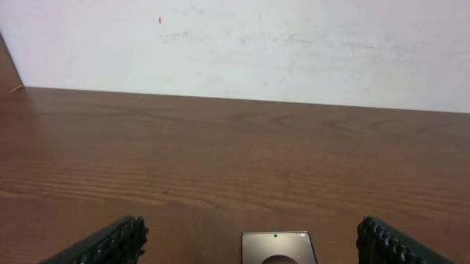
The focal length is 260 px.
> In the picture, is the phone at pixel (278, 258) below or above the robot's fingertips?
below
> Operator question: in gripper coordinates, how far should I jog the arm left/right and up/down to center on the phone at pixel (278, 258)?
2.7 cm to the right and 14.5 cm down
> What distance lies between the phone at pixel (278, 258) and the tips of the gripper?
18.1 cm
